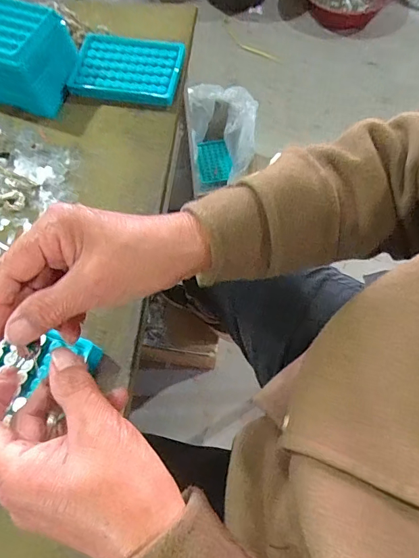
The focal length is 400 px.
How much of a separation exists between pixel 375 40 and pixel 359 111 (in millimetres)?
403

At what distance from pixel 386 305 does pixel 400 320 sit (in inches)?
0.67

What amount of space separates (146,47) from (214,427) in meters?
0.865

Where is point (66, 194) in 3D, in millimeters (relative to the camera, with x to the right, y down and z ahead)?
(-160, -94, 450)

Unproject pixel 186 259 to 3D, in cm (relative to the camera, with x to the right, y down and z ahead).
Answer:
(-1.4, -1.2, 24.8)

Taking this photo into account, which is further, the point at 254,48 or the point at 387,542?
the point at 254,48

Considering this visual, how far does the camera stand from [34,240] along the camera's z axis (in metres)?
0.225

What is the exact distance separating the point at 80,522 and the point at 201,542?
58 mm

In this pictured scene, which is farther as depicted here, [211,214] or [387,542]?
[211,214]

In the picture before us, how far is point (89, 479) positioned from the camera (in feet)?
0.631

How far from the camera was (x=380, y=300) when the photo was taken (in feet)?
0.801

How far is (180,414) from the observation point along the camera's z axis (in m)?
1.044

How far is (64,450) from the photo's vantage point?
0.674 ft

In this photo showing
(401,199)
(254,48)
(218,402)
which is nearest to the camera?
(401,199)

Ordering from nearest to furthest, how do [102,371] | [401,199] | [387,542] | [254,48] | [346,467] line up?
[387,542] → [346,467] → [401,199] → [102,371] → [254,48]

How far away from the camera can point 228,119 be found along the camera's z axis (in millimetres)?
1032

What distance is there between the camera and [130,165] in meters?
0.463

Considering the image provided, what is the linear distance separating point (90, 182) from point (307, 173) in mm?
274

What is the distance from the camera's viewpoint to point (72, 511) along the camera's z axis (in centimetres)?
19.3

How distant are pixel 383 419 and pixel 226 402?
0.857m

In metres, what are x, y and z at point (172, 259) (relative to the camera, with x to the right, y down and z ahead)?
(-0.022, -0.012, 0.244)

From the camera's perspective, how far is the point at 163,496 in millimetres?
202

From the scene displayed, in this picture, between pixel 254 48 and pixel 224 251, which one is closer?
pixel 224 251
